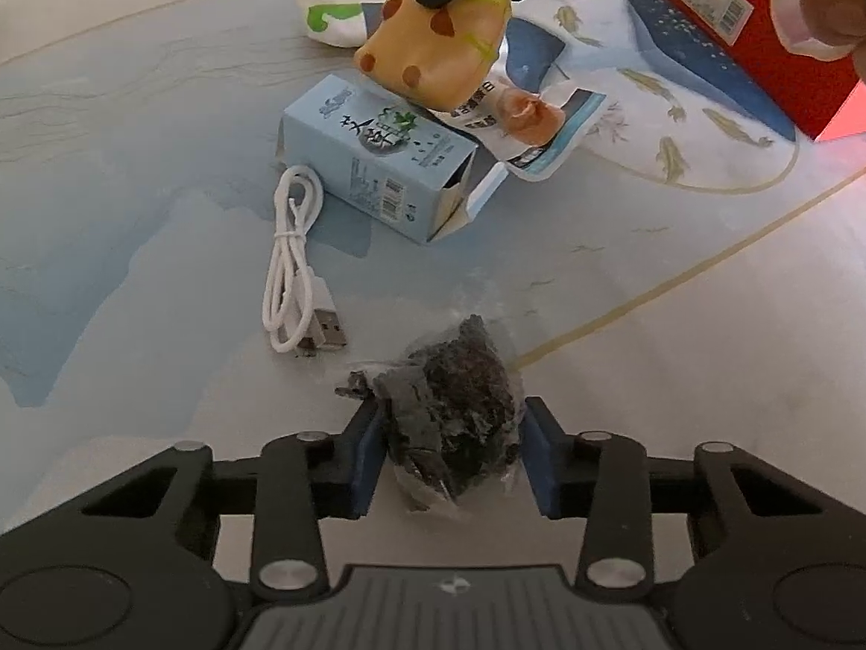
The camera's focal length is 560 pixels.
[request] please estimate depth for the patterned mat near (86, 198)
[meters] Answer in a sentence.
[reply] The patterned mat near (86, 198) is at a depth of 0.201 m.
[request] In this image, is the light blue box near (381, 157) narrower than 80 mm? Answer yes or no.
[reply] Yes
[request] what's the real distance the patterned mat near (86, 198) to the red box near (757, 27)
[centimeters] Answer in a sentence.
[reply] A string stretched from the patterned mat near (86, 198) to the red box near (757, 27) would measure 41.5 cm.
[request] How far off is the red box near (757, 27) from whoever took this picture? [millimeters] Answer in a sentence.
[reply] Seen from the camera, the red box near (757, 27) lies at a depth of 323 mm.
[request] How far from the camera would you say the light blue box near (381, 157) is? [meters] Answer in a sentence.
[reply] Seen from the camera, the light blue box near (381, 157) lies at a depth of 0.192 m.
